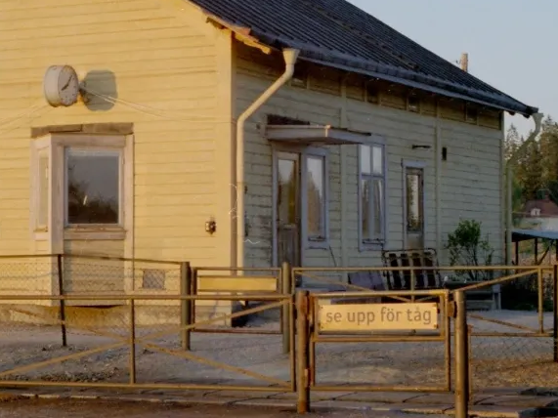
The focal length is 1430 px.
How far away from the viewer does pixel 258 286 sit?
1867 centimetres

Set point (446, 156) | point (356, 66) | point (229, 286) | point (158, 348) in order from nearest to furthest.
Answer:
point (158, 348), point (229, 286), point (356, 66), point (446, 156)

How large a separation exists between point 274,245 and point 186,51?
3.22 metres

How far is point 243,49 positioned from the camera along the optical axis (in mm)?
20524

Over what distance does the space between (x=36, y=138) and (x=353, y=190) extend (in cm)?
567

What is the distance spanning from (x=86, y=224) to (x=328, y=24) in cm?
729

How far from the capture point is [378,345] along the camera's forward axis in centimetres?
1851

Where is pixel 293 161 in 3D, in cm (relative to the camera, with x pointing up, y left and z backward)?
(74, -23, -2226)

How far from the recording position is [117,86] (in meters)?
21.0

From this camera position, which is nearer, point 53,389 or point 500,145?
point 53,389

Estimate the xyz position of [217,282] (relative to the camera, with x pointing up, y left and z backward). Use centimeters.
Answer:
(-99, 83, -1934)

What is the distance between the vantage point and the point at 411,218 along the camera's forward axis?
26.6 meters

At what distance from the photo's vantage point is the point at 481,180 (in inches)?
1168

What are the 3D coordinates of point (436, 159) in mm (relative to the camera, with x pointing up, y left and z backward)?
(943, -2983, -27423)

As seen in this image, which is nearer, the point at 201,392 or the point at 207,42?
the point at 201,392

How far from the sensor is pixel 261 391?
13.9 metres

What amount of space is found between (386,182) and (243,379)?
10.5 metres

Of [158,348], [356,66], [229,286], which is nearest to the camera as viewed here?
[158,348]

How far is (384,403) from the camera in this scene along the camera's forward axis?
13.3 meters

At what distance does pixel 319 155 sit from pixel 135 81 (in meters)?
3.55

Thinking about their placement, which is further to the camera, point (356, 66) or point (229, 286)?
point (356, 66)

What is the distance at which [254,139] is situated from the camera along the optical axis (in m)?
20.8

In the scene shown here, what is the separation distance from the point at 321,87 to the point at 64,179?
4.54 meters
